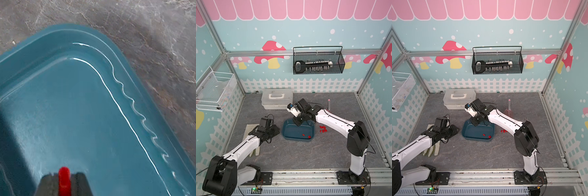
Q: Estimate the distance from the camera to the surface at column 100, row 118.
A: It's about 235 mm away.
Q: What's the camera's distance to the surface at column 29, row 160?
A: Estimated at 233 mm.
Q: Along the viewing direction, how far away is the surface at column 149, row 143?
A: The surface at column 149, row 143 sits about 236 mm away.
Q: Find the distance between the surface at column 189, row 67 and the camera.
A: 242 mm, roughly.
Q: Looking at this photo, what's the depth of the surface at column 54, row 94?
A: Close to 233 mm.
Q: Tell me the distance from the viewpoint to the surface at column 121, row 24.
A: The surface at column 121, row 24 sits about 239 mm away.
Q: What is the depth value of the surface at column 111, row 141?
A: Maybe 236 mm.
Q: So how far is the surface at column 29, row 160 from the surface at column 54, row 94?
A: Looks like 66 mm.
